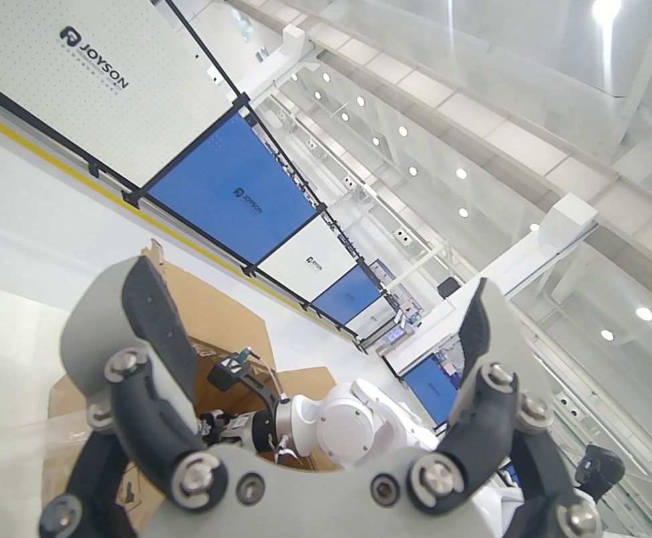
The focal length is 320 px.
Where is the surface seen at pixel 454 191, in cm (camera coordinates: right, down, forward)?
(387.9, -233.3, 970.8)

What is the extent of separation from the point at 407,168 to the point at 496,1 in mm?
4518

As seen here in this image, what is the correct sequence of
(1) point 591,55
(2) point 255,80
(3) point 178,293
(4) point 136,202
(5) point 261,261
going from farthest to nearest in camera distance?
(2) point 255,80, (1) point 591,55, (5) point 261,261, (4) point 136,202, (3) point 178,293

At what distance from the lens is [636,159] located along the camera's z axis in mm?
7133

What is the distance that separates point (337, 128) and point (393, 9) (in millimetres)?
3378

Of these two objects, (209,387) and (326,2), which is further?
(326,2)

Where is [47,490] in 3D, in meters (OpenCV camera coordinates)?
(-0.283, 0.226, 0.298)

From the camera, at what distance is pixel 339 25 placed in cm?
917.4

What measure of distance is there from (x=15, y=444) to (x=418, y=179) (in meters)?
10.83

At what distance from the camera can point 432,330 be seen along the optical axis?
805.9 cm

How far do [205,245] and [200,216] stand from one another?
330 millimetres

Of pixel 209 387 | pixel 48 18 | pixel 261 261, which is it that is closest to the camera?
pixel 209 387

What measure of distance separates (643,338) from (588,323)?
140.1cm

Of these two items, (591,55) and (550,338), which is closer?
(591,55)

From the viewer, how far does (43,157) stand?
1.76m

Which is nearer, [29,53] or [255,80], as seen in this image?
[29,53]

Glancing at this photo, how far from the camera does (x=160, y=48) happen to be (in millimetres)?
1848

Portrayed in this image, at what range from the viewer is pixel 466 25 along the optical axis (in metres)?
7.67

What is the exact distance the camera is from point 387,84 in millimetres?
9286

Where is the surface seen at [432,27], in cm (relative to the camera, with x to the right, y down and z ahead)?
(275.6, -630.3, 806.0)

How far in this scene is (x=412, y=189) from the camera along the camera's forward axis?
33.393 feet

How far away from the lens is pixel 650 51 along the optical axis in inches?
226.54

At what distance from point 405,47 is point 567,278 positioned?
7981mm
